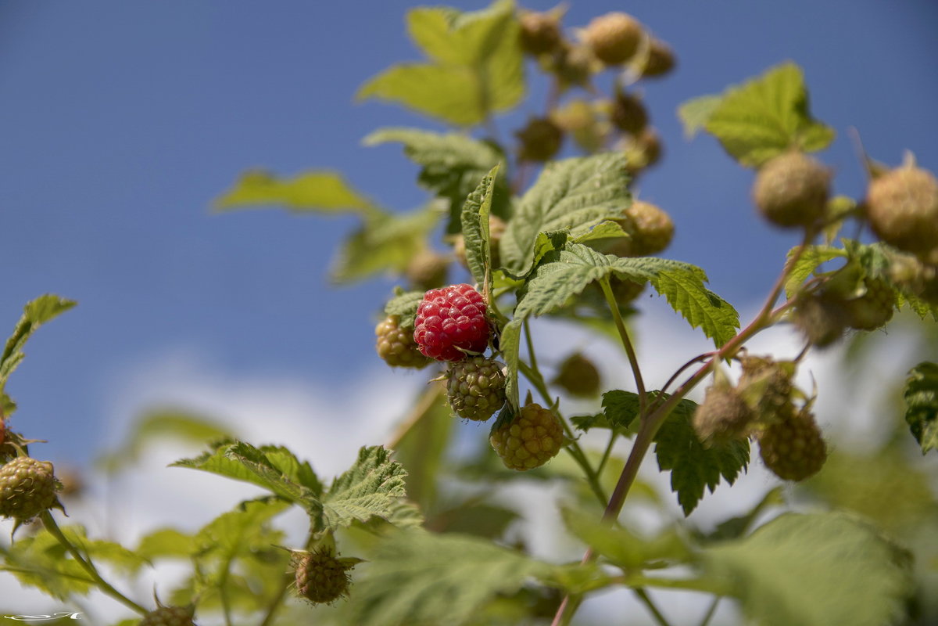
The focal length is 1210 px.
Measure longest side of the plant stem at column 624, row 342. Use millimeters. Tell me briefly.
About 31 millimeters.
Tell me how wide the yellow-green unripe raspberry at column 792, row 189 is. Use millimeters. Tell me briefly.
About 15 millimeters across.
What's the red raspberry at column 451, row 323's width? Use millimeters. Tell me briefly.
Somewhere near 17 millimeters.
